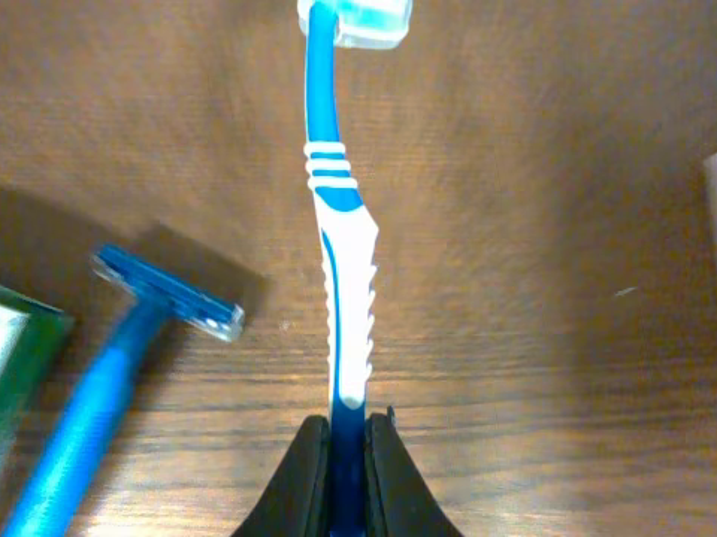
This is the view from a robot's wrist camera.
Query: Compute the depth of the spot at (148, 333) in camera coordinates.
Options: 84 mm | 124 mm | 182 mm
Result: 124 mm
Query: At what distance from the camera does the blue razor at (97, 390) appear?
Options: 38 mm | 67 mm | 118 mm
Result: 118 mm
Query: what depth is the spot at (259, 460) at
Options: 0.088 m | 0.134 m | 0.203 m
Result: 0.134 m
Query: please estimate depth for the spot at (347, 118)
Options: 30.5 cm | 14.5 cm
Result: 14.5 cm
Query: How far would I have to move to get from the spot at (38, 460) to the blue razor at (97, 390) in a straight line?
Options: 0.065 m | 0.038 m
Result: 0.038 m
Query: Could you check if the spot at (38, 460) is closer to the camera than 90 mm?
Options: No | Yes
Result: No
